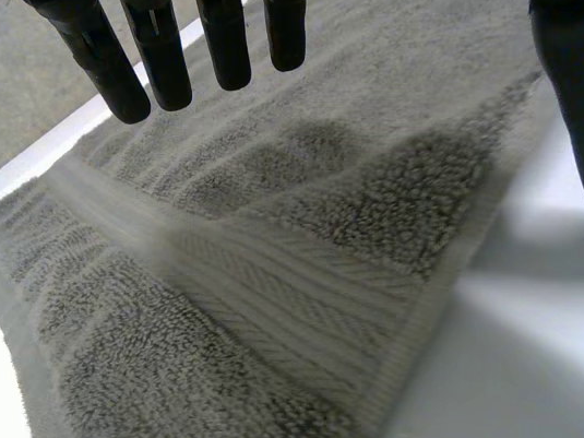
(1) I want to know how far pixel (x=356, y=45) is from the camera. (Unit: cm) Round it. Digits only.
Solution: 25
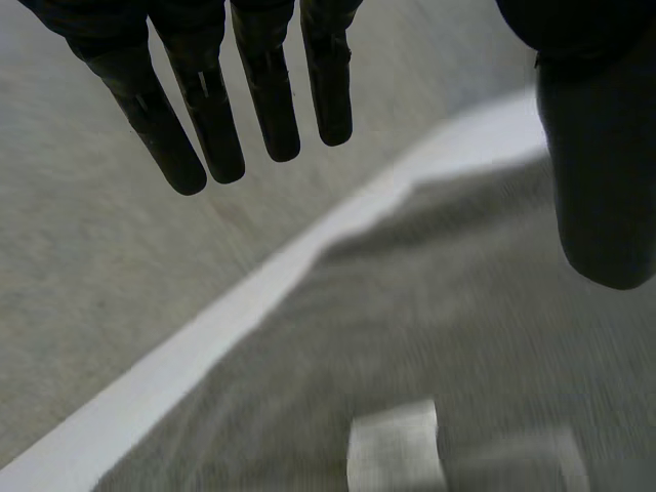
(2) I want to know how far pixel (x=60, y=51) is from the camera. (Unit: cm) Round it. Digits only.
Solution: 55
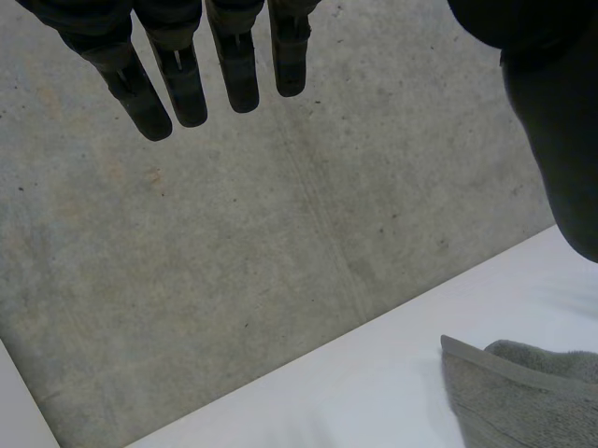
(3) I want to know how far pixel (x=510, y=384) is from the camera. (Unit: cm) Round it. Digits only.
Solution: 37
